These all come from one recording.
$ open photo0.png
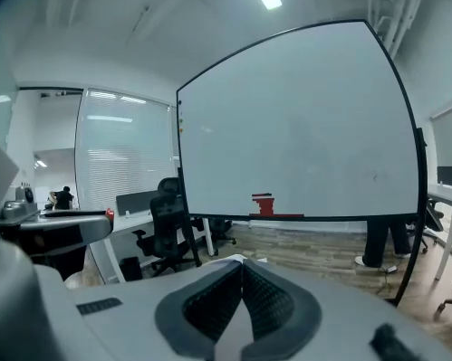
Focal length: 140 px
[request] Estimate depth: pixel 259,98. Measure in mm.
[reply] Around 565 millimetres
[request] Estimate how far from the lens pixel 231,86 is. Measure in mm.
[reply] Around 648 millimetres
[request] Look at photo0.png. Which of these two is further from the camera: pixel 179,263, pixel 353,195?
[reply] Pixel 179,263
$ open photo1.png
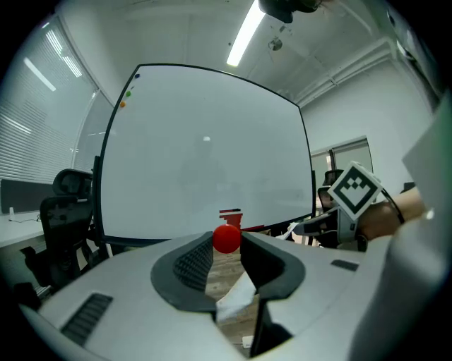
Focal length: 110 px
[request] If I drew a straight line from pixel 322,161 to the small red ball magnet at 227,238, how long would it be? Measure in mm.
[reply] Around 2758 millimetres
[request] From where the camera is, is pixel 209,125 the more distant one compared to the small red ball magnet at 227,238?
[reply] Yes
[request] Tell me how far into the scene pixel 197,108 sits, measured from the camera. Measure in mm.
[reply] Around 417 millimetres
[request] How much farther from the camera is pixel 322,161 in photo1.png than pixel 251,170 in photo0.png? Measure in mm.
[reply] 1232 millimetres
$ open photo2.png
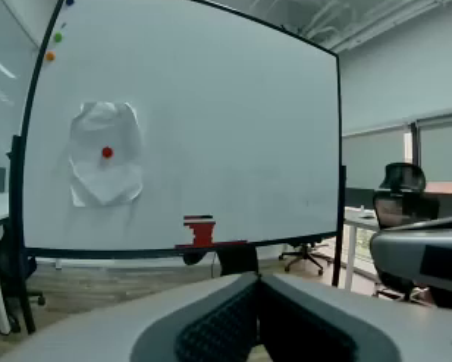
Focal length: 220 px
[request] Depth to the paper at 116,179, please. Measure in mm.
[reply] Around 622 millimetres
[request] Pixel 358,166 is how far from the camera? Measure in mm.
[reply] Around 2666 millimetres
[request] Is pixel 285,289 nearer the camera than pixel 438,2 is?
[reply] Yes
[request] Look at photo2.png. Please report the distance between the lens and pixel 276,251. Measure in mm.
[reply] Around 3096 millimetres
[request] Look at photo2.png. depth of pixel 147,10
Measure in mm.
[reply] Around 624 millimetres
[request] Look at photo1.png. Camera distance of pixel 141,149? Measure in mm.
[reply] Around 329 millimetres
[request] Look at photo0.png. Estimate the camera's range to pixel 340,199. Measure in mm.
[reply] Around 396 millimetres
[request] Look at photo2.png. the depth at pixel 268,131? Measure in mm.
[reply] Around 798 millimetres
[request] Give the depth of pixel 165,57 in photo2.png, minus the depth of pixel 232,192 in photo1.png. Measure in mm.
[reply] 218 millimetres
